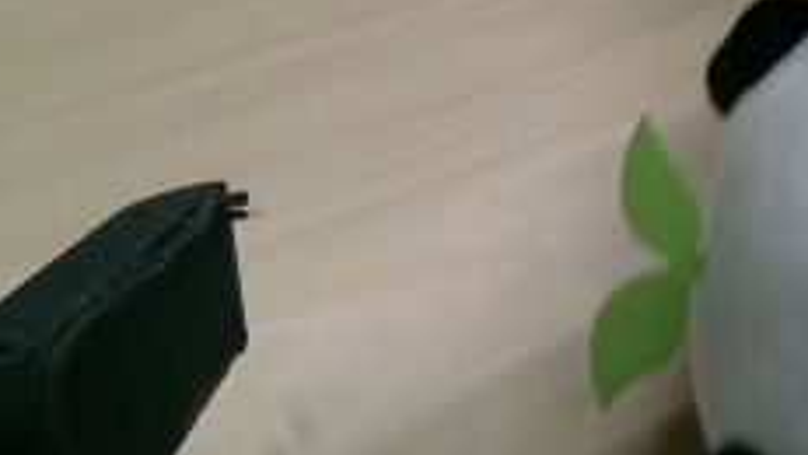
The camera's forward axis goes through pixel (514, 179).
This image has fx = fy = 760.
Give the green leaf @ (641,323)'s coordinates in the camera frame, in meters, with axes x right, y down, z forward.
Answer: 0.027, 0.031, 0.163
